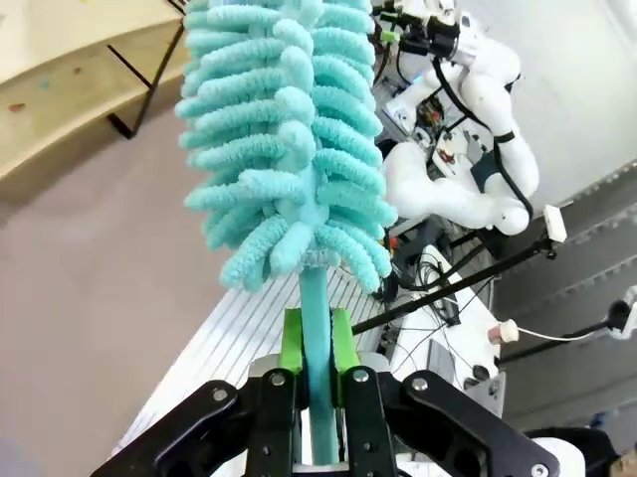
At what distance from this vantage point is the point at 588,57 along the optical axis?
2.431 m

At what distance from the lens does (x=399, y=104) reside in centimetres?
196.1

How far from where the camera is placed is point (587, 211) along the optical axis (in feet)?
10.260

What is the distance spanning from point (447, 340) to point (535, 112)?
303.3 centimetres

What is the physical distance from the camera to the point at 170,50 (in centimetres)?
53.7

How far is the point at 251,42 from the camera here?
0.310 ft

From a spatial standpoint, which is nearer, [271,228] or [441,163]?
[271,228]

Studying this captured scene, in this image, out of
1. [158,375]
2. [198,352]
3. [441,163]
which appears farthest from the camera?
[441,163]

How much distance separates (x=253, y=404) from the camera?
0.101 meters

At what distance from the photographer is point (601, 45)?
228.4cm

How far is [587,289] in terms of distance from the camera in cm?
253.8

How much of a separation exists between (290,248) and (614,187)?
14.208 feet

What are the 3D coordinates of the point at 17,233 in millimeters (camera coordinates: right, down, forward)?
(-536, -19, 482)

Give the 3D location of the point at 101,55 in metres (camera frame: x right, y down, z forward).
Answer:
(-0.431, -0.374, 0.554)

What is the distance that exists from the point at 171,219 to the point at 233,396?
0.676 meters

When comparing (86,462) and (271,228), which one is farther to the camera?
(86,462)

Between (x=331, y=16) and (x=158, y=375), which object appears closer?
(x=331, y=16)

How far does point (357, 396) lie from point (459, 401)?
30mm

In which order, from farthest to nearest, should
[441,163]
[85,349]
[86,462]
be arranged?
1. [441,163]
2. [85,349]
3. [86,462]

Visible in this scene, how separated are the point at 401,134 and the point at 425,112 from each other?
47.0 cm

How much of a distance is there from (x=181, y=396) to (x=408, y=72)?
9.165 ft

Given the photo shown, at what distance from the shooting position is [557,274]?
296.8 cm

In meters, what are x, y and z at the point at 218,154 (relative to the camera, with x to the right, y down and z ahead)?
(-0.029, -0.026, 0.099)
